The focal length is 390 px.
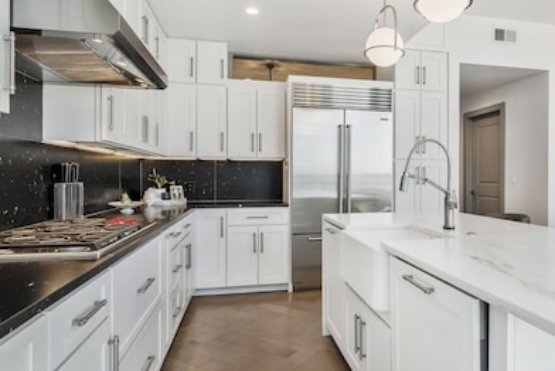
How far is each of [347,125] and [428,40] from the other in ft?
4.61

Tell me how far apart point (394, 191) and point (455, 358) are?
10.5 ft

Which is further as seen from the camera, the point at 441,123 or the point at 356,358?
the point at 441,123

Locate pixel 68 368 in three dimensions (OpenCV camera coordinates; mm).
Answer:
(-565, 511, 1200)

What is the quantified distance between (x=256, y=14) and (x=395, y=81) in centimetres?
165

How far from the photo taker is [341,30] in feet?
12.0

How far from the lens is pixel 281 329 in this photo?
9.87ft

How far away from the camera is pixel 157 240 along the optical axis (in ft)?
7.48

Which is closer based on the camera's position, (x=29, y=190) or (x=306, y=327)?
(x=29, y=190)

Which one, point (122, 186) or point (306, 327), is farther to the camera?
point (122, 186)

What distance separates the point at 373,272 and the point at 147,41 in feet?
8.94

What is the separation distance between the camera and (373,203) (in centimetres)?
398

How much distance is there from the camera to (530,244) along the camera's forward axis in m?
1.42

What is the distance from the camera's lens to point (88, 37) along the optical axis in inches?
62.8

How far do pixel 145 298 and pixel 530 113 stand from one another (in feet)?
15.8

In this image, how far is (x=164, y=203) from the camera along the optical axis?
3.83m

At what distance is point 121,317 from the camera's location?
5.36 ft

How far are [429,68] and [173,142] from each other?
2.90 m

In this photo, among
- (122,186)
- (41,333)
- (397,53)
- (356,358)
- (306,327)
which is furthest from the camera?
(122,186)

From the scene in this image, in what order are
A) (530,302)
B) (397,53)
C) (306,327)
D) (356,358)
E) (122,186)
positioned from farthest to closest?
(122,186) → (306,327) → (397,53) → (356,358) → (530,302)

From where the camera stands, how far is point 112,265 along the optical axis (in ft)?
4.98

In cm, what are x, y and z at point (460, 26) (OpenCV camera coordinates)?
(211, -183, 411)

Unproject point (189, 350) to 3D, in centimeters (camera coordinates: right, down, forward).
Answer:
(-56, 110, 273)
